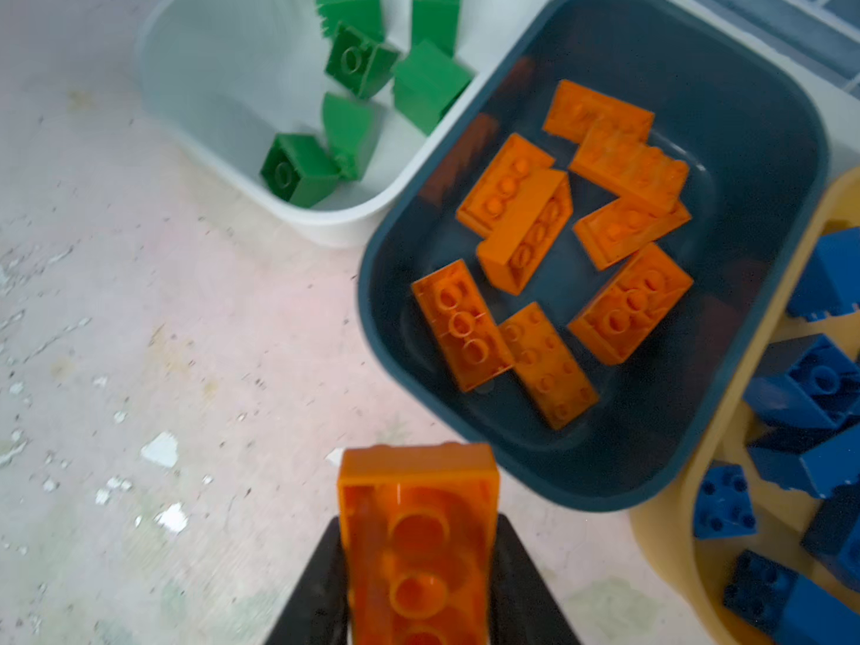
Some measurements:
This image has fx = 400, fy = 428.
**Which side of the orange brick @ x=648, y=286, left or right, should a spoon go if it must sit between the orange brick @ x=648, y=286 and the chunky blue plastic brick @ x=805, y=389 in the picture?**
right

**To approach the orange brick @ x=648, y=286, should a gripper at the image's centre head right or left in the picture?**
right

